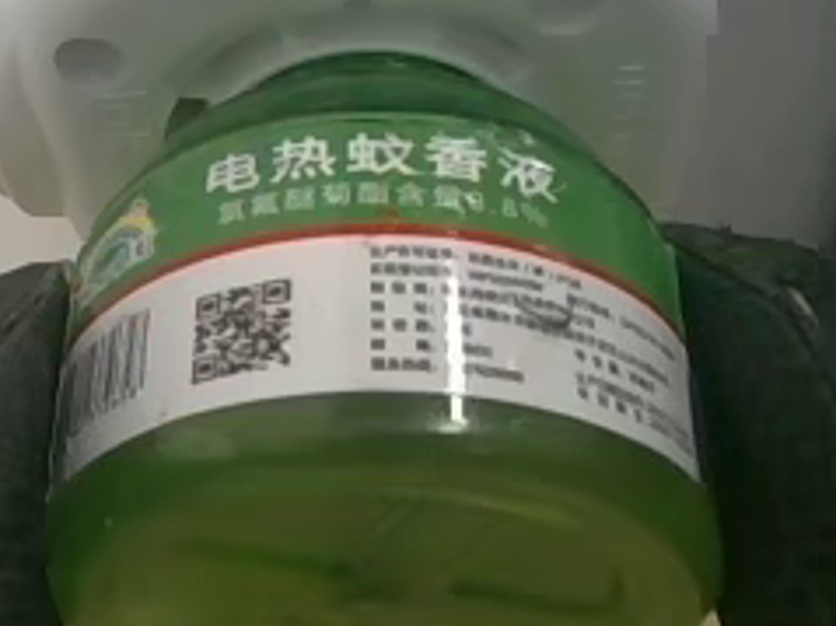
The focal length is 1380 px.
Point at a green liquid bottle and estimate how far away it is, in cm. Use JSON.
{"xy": [379, 473], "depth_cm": 7.1}
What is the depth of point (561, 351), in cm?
7.4
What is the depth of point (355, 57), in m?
0.093
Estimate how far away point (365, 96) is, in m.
0.084
